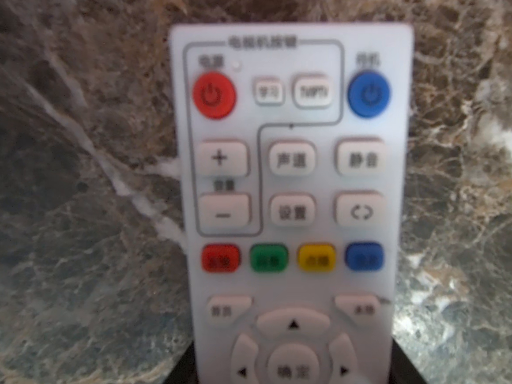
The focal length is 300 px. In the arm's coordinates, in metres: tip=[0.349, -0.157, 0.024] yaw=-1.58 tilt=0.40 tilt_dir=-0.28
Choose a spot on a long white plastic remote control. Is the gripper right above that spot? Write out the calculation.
Long white plastic remote control: at (293, 95)
Spot straight below the gripper: (289, 347)
Error right in the picture ~ -0.003 m
Error up in the picture ~ 0.069 m
Picture right, in the arm's axes = (cos(yaw), sin(yaw)) = (cos(-1.58), sin(-1.58)) = (-0.009, -1.000)
Picture up, in the arm's axes = (-sin(yaw), cos(yaw)) = (1.000, -0.009)
Move = error right * picture right + error up * picture up = -0.003 * (-0.009, -1.000) + 0.069 * (1.000, -0.009) = (0.069, 0.002) m
Goal = tip + move = (0.349, -0.157) + (0.069, 0.002) = (0.418, -0.155) m
Length of the move = sqrt(0.069**2 + 0.002**2) = 0.069 m
Lined up (within 0.02 m)? 0.069 >= 0.02, so no
